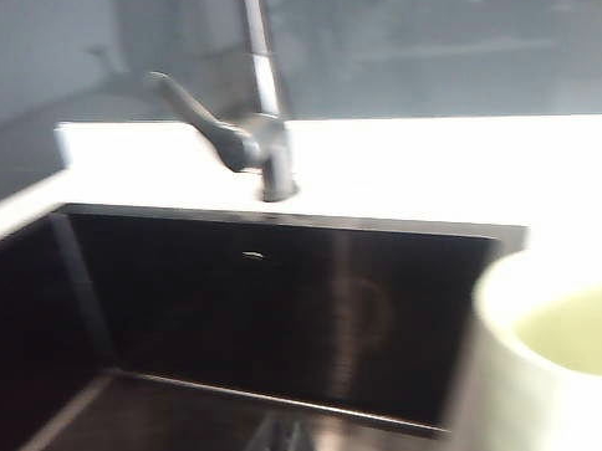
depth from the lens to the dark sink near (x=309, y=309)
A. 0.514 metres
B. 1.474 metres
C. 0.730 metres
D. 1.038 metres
A.
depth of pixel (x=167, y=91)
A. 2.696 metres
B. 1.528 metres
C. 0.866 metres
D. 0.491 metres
D.
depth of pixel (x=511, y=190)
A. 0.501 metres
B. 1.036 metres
A.
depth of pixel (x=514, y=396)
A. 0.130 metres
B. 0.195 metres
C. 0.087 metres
B.
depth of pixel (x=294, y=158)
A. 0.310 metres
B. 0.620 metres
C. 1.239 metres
B.
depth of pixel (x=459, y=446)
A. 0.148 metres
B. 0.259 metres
B.
